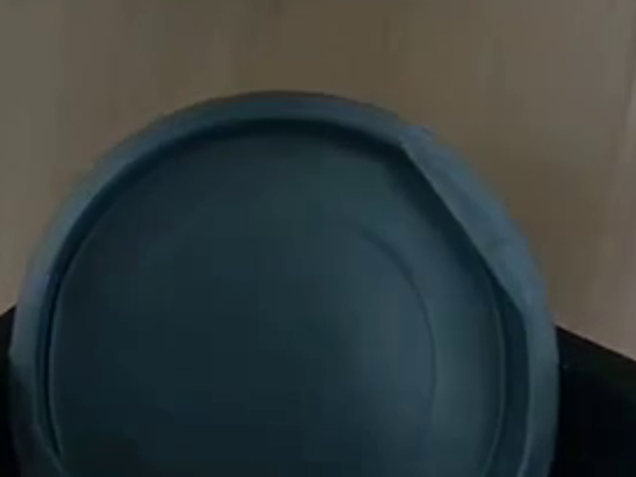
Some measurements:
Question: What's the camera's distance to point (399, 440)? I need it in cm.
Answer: 8.6 centimeters

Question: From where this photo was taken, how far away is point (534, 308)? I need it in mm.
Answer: 84 millimeters

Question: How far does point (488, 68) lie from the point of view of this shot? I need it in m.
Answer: 0.116 meters

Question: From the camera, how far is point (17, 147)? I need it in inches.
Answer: 4.8 inches

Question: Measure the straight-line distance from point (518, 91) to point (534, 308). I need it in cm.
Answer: 4.4 centimeters

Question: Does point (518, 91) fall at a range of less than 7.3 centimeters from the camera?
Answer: no

